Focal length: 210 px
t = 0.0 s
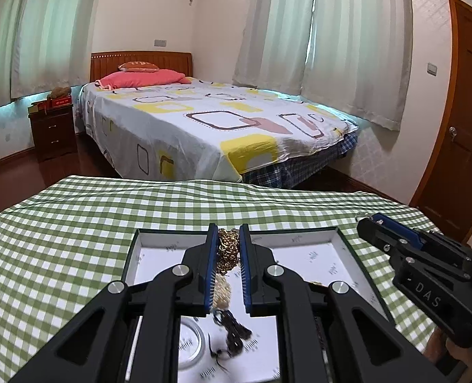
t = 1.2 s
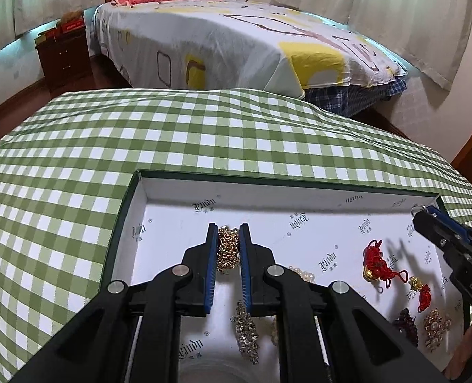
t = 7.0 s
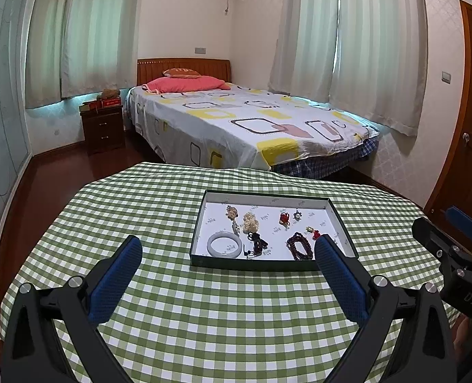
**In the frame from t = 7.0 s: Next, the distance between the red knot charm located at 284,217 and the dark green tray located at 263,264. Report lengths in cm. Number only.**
15.9

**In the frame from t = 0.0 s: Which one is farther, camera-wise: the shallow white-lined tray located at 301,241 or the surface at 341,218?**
surface at 341,218

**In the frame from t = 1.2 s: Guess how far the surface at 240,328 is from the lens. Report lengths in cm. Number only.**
10.6

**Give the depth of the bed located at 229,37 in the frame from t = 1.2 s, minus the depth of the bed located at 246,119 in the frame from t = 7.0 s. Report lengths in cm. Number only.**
-68.0

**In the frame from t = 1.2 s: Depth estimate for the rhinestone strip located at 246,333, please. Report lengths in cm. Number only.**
10.5

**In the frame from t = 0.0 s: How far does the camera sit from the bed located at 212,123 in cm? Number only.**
64.6

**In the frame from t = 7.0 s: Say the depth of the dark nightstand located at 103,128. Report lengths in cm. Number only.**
172.2

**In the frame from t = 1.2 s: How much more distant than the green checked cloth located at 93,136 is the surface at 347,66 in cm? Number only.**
19.0

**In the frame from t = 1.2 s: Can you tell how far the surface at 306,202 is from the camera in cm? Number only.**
16.1

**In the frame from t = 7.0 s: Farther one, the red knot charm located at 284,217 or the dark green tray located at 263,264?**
red knot charm

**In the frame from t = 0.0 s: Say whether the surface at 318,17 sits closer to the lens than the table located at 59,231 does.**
Nope.

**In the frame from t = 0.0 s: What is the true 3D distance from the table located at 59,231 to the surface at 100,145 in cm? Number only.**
117.9

